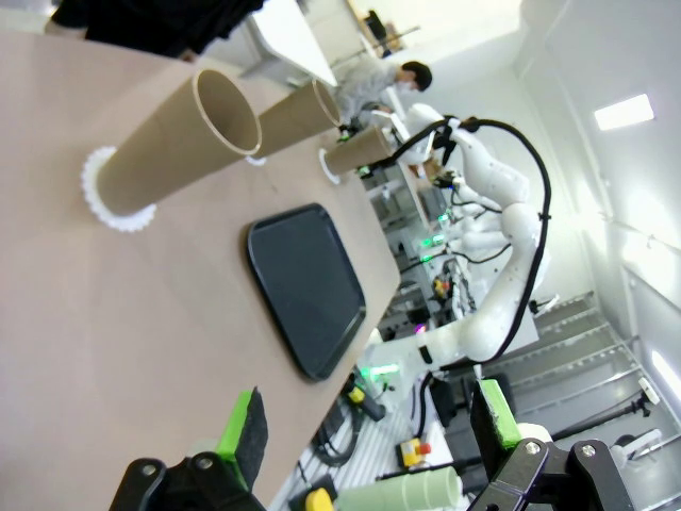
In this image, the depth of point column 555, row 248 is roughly 457 cm.
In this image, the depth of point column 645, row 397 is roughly 277 cm.
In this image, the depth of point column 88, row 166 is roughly 33 cm.
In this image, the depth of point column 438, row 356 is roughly 105 cm.
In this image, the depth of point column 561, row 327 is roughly 458 cm.
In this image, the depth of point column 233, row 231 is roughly 52 cm.
